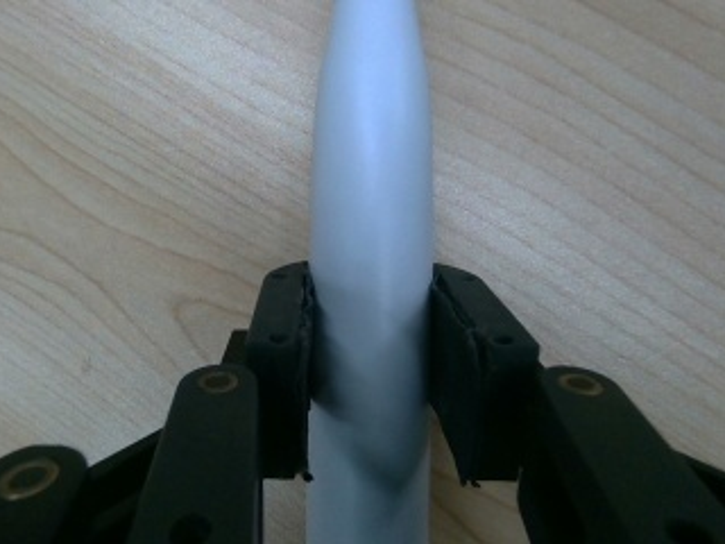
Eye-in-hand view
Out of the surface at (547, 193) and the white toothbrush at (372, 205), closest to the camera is the white toothbrush at (372, 205).
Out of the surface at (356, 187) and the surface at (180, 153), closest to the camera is the surface at (356, 187).
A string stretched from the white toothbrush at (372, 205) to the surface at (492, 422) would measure 0.038 metres.
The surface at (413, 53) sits 0.085 metres from the camera.
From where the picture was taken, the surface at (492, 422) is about 0.074 metres away.
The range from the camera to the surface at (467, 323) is 0.078 metres.
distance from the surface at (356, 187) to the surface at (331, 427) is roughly 0.041 metres
